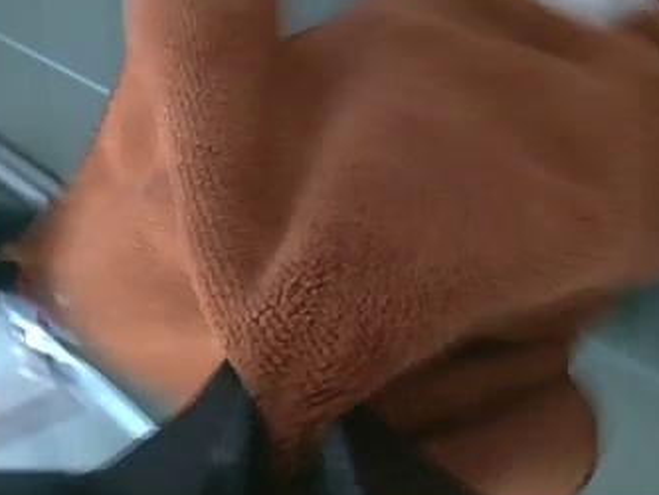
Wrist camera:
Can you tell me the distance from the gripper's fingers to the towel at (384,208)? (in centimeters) about 4.4 cm
